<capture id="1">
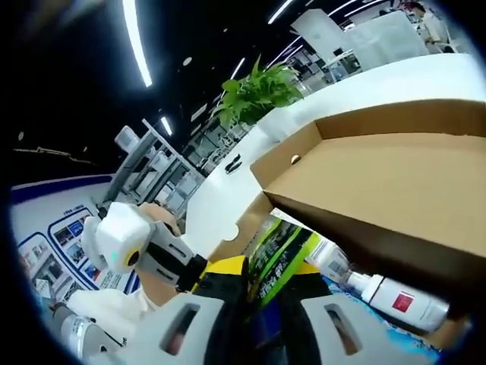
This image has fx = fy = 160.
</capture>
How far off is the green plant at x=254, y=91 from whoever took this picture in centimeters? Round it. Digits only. 51
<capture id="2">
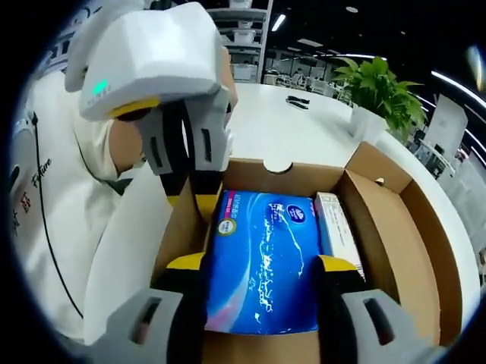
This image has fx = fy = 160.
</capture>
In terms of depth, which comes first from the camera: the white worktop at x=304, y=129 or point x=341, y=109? white worktop at x=304, y=129
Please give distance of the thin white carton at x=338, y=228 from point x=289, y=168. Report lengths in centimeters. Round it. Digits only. 7
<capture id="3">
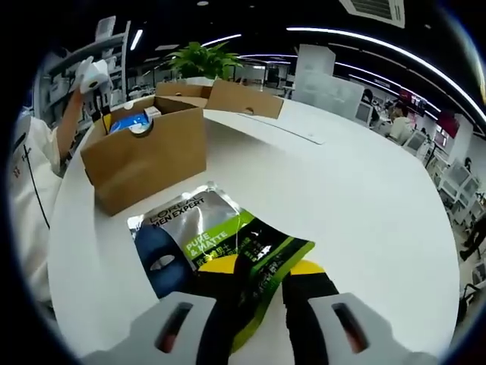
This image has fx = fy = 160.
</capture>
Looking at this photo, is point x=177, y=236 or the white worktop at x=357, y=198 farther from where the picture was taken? white worktop at x=357, y=198
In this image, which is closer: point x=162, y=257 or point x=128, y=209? point x=162, y=257
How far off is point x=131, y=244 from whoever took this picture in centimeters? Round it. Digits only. 12
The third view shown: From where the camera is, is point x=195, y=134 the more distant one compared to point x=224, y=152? no
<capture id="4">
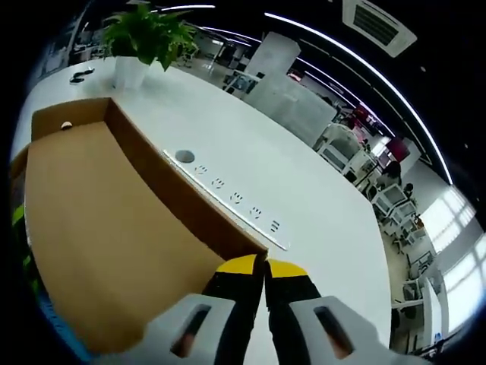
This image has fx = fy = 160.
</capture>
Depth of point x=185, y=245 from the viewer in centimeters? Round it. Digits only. 13
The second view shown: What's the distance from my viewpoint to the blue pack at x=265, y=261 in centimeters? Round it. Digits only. 11
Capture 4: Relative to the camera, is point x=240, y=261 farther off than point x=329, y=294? no
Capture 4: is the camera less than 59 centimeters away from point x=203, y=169 yes
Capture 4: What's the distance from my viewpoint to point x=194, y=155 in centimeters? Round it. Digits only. 29
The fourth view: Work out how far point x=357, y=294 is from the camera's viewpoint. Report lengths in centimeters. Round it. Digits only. 24
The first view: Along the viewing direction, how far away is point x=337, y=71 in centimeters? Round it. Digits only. 258
